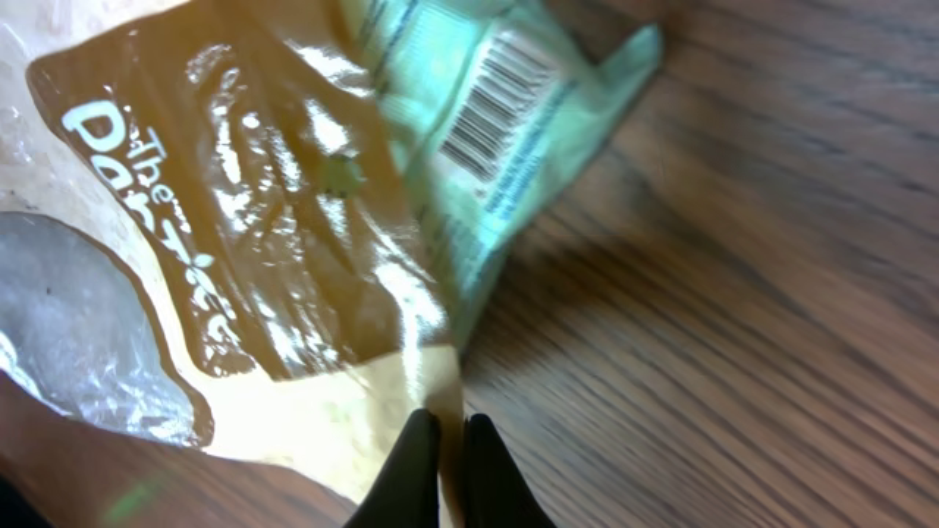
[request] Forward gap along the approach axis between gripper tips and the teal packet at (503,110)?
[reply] 1.4 cm
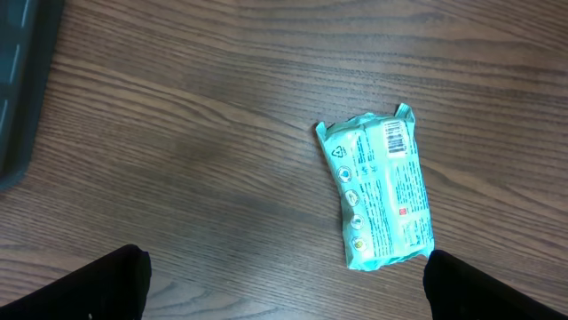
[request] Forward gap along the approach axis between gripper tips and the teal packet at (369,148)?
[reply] 13.4 cm
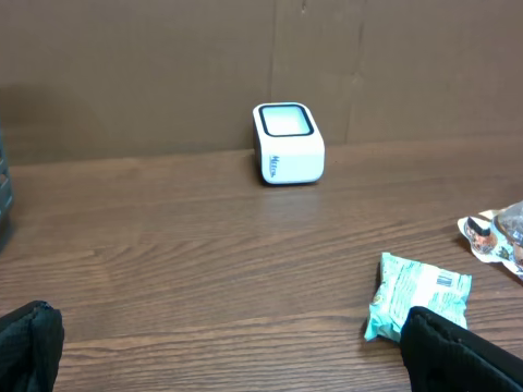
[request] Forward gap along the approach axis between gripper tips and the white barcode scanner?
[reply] 39.8 cm
